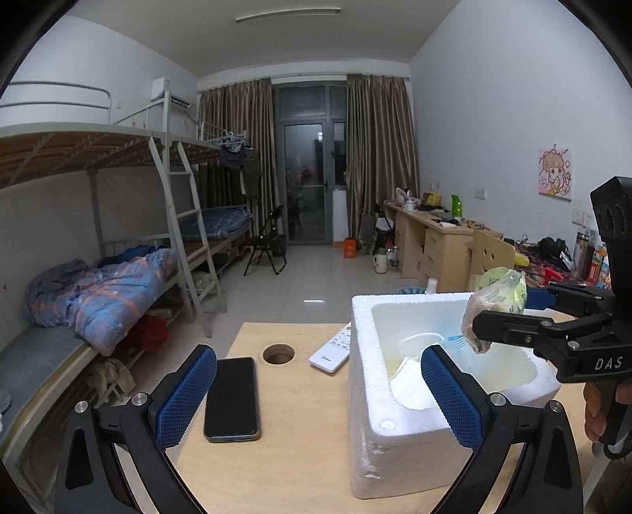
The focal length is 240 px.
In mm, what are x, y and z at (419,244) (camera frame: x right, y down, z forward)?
(1072, -146, 2384)

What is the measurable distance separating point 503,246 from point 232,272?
2757 millimetres

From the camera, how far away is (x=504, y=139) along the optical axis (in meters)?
1.291

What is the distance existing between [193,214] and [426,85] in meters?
3.674

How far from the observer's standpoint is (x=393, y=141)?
10.562 ft

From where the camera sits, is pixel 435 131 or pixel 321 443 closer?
pixel 321 443

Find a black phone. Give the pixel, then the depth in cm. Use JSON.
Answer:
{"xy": [232, 398], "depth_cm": 29.4}

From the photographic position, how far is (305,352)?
0.416 m

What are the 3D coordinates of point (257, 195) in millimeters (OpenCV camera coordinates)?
(-847, -892, 3390)

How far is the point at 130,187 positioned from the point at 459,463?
3.001m

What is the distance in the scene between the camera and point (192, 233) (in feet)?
8.746

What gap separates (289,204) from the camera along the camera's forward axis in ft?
12.358

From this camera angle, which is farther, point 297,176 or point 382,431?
point 297,176

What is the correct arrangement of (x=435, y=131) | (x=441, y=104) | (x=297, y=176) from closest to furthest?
(x=441, y=104) < (x=435, y=131) < (x=297, y=176)

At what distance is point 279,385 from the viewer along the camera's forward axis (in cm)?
33.8

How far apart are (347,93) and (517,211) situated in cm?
290.2

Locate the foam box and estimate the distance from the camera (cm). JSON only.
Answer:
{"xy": [364, 395], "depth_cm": 14.6}

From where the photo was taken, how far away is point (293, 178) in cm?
364.5

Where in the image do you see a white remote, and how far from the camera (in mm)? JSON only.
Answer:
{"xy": [332, 352], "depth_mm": 391}

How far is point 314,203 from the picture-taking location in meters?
3.741
